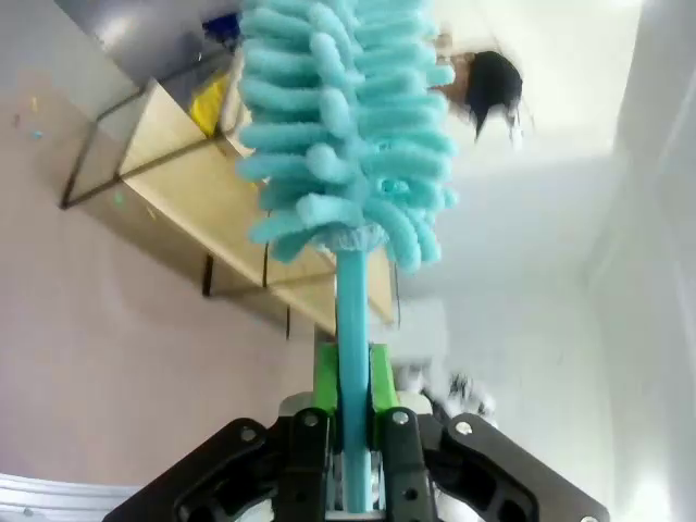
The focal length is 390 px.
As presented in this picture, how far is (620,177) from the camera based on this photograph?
2167 mm

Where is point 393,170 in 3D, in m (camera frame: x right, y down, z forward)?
(0.012, -0.027, 0.107)

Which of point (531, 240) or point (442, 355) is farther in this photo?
point (531, 240)

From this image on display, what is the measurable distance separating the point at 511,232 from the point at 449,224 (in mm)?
496

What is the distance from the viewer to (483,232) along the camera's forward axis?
9.264ft

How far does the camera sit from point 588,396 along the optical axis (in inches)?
114.44

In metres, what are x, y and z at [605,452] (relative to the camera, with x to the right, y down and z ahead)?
(2.239, 1.619, 2.657)

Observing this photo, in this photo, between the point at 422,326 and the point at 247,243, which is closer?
the point at 247,243

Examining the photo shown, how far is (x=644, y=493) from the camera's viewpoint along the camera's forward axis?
195.6 centimetres

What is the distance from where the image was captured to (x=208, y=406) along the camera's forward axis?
0.794 m

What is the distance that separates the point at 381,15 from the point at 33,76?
2.199 ft

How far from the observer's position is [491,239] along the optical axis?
288.4 centimetres

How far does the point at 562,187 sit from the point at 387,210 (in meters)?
2.673

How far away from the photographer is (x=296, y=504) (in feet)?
0.246

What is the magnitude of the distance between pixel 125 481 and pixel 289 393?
2.156ft

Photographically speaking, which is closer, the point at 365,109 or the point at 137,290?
the point at 365,109

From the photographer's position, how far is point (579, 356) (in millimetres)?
3069

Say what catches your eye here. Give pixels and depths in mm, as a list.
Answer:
- fluffy turquoise duster (342,131): 99 mm
- shelves (196,184): 634 mm
